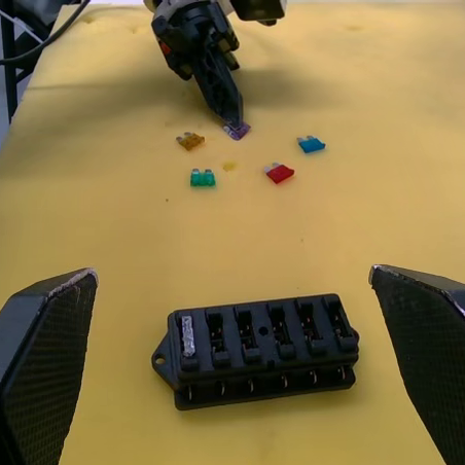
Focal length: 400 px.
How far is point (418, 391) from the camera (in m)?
0.084
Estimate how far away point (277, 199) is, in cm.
30.0
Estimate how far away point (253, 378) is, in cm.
19.9
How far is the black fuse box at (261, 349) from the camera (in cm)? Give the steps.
True size ≈ 10.6 cm
Edges: (152, 363), (358, 337)
Size in pixels = sqrt((358 - 152)^2 + (363 - 337)^2) = 208 px
Distance from the camera = focal length * true size / size in pixels = 400 * 10.6 / 208 = 20.4 cm
